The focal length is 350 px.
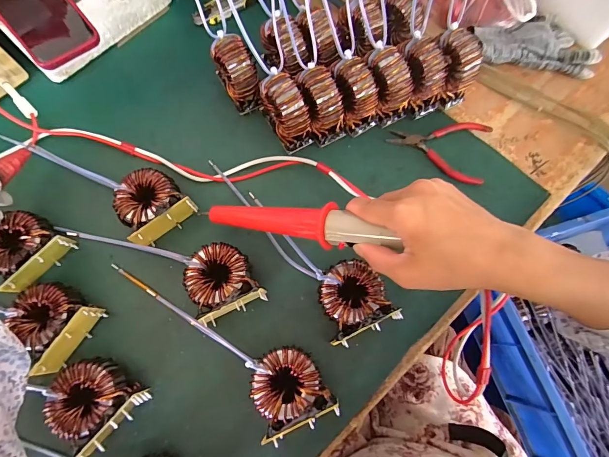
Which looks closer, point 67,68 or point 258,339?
point 258,339

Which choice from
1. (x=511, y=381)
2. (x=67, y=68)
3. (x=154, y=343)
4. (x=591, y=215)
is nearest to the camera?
(x=154, y=343)

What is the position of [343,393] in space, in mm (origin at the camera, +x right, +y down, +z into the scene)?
(40, 171, 366)

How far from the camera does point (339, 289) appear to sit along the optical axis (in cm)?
36.1

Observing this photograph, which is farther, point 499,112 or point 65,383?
point 499,112

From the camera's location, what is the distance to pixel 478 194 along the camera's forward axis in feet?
1.426

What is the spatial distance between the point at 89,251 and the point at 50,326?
0.307 feet

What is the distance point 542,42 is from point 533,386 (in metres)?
0.573

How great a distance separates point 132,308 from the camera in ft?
1.274

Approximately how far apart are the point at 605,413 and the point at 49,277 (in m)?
0.963

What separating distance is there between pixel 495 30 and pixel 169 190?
1.543 ft

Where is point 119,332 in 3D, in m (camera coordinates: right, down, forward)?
(-0.201, 0.113, 0.381)

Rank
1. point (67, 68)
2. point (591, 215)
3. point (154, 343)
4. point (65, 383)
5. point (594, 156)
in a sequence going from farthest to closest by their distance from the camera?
1. point (591, 215)
2. point (67, 68)
3. point (594, 156)
4. point (154, 343)
5. point (65, 383)

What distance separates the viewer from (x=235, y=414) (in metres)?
0.357

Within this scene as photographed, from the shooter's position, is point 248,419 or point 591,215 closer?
point 248,419

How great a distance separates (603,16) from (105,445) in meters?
0.731

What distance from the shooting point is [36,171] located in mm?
434

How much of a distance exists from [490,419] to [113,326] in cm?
49.9

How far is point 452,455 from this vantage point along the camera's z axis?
43.6cm

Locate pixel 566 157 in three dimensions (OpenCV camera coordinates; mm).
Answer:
(319, -87, 432)

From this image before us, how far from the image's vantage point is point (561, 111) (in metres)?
0.446

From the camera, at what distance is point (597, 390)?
0.697 metres

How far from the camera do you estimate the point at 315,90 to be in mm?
386
